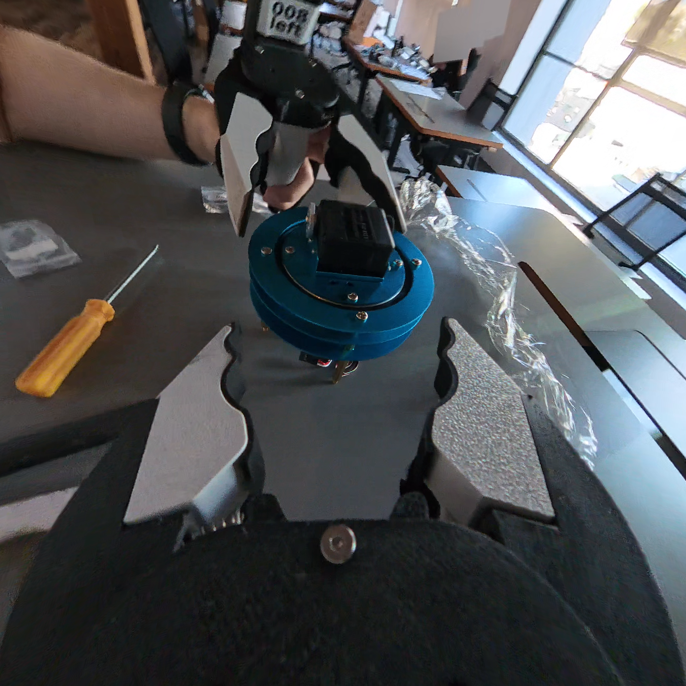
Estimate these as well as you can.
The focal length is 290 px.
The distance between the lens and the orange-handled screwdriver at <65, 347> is 17.4 centimeters.
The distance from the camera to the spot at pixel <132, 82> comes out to 27.4 centimeters.
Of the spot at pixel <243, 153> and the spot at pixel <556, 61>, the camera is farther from the spot at pixel <556, 61>.
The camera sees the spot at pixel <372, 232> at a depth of 16.1 centimeters.
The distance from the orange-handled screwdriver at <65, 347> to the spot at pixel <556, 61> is 532.7 centimeters.
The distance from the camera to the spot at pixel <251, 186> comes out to 17.0 centimeters.
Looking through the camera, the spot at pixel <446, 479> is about 6.7 centimeters away.
